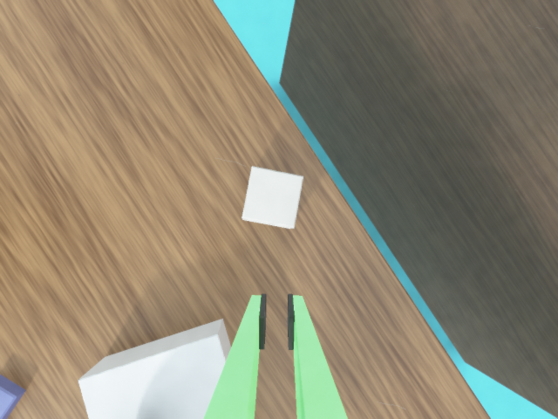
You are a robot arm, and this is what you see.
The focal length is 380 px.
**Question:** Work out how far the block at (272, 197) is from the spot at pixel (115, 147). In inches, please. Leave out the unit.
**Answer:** 6.6

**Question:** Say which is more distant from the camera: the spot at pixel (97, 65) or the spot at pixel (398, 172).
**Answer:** spot at pixel (398, 172)

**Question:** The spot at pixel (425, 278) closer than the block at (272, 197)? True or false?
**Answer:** false

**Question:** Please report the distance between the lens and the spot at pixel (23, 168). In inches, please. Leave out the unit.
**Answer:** 14.3

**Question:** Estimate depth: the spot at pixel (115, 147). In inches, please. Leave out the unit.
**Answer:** 14.6

